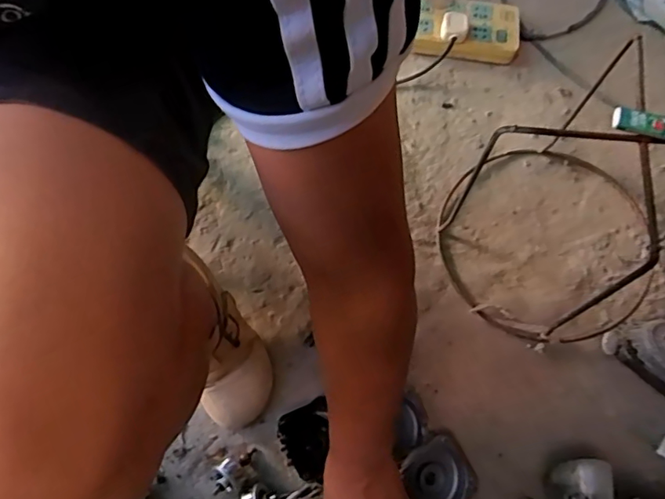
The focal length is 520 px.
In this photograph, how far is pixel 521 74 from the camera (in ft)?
2.750

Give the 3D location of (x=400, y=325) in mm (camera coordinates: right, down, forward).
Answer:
(43, 49, 333)

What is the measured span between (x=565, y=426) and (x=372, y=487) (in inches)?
12.76

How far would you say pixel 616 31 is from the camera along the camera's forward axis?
33.67 inches

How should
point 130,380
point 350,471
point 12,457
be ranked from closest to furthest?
1. point 12,457
2. point 130,380
3. point 350,471

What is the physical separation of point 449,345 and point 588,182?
317 millimetres

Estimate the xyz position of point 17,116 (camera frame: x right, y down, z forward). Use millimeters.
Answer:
(-144, -61, 228)

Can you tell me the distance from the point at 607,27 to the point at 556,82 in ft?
0.450

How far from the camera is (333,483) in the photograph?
1.505 ft

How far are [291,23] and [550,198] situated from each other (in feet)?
2.269

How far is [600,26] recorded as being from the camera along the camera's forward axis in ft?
2.837

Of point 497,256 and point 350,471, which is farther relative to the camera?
point 497,256

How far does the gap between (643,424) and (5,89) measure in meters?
0.733

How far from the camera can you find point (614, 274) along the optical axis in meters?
0.726

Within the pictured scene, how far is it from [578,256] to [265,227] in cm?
43.5

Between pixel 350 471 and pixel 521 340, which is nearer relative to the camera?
pixel 350 471

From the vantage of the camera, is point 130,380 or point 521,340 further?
point 521,340

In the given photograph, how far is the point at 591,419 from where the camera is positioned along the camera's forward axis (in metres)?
0.658

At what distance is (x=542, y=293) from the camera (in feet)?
2.406

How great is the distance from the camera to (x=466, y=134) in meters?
0.814

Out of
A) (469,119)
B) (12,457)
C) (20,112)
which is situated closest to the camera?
(12,457)

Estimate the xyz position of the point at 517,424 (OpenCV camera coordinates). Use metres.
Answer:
(0.229, 0.217, 0.659)

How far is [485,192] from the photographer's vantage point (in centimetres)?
78.3
